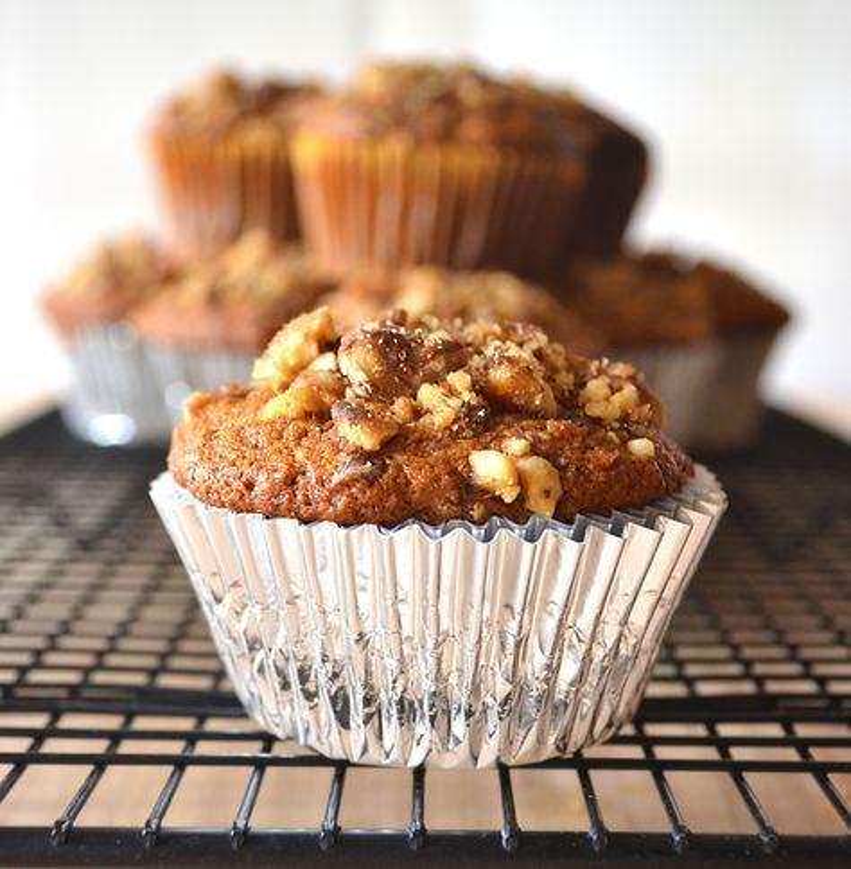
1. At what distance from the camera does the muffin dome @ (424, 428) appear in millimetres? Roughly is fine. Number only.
196
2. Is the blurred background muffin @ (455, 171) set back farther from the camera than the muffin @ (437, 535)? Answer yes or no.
yes
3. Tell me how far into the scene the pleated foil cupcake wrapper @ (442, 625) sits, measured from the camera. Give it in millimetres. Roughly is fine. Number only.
196
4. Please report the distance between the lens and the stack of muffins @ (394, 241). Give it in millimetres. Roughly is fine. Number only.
367
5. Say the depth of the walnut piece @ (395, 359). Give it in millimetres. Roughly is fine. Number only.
200
